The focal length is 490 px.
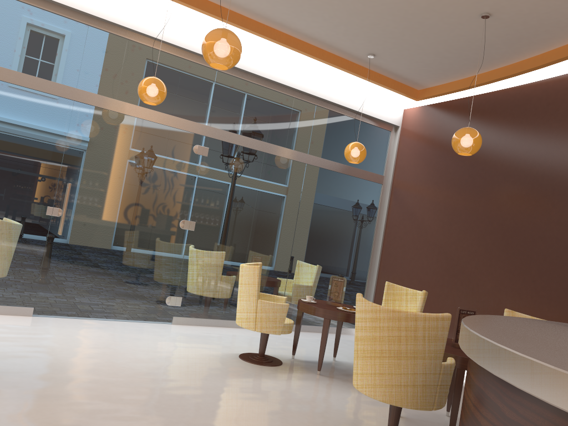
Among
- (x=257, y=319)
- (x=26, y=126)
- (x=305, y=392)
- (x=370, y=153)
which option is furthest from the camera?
(x=370, y=153)

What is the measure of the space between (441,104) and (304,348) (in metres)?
4.20

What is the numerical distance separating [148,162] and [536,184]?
15.5 ft

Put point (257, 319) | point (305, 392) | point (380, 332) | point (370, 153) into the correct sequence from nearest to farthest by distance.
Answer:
point (380, 332) → point (305, 392) → point (257, 319) → point (370, 153)

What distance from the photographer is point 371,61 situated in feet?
22.7

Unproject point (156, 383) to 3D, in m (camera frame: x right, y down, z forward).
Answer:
(-1.04, 1.38, 4.00)

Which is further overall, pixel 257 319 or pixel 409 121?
pixel 409 121

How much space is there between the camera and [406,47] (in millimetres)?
6281

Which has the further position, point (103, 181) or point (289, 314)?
point (289, 314)

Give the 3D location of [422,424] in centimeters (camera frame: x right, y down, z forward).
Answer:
(116, 176, 410)

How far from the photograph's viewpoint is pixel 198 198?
6.50 metres

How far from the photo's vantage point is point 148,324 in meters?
6.13

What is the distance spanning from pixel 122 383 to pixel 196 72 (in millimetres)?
4063

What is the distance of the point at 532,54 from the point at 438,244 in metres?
2.76

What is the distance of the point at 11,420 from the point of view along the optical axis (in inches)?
114

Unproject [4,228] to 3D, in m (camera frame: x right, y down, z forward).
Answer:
(-3.04, 0.17, 5.36)

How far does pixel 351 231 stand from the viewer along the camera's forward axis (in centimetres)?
785

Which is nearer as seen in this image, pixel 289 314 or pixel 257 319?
pixel 257 319

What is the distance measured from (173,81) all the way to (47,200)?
211 cm

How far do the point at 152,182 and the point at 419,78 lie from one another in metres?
4.13

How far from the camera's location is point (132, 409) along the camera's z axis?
11.1 ft

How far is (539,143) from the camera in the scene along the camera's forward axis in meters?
5.96

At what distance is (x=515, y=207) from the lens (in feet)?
20.0
